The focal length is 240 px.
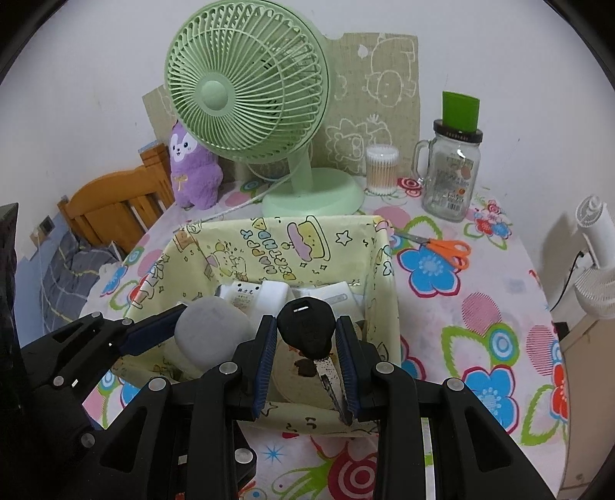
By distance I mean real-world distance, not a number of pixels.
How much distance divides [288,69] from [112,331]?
24.0 cm

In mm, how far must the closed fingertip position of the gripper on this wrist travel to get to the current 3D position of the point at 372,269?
74

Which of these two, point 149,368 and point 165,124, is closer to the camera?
point 149,368

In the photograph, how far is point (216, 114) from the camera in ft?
0.666

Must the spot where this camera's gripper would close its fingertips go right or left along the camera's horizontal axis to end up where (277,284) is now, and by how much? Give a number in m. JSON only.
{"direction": "left", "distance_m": 0.027}

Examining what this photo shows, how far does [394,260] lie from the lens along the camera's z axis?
0.905 feet

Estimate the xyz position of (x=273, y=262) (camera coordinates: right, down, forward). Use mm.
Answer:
(-32, -1, 230)

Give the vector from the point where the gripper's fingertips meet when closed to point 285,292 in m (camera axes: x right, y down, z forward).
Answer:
(-0.019, -0.011, 0.078)

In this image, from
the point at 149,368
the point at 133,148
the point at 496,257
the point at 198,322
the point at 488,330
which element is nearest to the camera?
the point at 198,322

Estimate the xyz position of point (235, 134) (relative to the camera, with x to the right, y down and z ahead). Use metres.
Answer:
(-0.077, -0.141, 0.224)

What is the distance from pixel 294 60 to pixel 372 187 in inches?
10.43

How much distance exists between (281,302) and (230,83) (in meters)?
0.214

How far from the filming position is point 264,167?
1.595 feet

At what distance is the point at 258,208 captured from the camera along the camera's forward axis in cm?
40.8

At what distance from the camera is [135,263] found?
1.201 ft

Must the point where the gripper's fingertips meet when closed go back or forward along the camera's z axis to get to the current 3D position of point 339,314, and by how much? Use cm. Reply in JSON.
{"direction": "forward", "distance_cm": 7.2}

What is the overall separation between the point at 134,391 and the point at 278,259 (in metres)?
0.238

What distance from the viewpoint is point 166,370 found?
17.2 centimetres

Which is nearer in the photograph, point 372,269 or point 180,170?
point 372,269

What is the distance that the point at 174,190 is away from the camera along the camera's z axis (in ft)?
1.430

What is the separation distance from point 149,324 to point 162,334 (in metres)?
0.013

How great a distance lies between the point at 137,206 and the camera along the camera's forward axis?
60.7 centimetres

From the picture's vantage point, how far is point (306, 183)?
363mm

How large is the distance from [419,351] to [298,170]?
299 millimetres

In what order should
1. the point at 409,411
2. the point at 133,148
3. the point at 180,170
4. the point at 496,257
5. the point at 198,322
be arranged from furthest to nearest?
the point at 133,148, the point at 180,170, the point at 496,257, the point at 198,322, the point at 409,411

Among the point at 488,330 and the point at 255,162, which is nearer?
the point at 488,330

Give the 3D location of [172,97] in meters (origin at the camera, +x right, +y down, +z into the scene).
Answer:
(-0.174, -0.218, 0.216)
